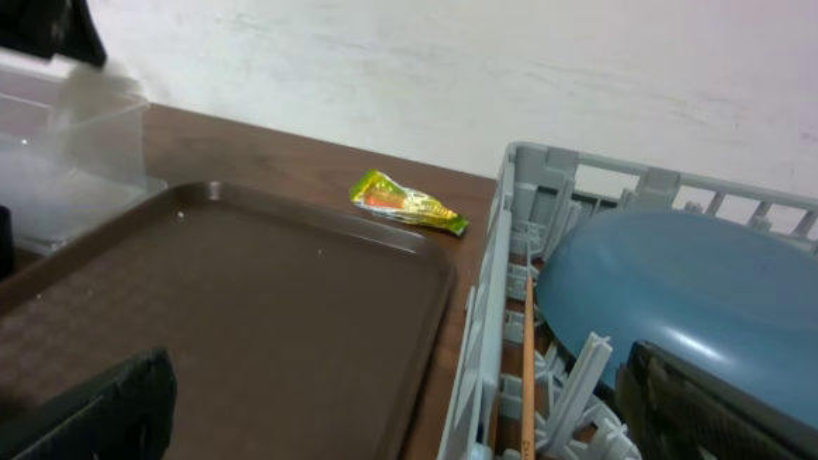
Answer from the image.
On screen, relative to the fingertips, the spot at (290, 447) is lower.
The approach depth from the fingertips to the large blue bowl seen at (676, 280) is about 0.151 meters.
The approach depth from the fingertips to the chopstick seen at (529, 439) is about 0.103 meters.
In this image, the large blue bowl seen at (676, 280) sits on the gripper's right.
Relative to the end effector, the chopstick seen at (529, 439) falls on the right.
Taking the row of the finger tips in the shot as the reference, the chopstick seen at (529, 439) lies below it.
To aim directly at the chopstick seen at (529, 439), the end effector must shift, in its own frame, down.
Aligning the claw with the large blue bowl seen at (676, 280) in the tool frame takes 0.164 meters to the right and 0.070 meters down.
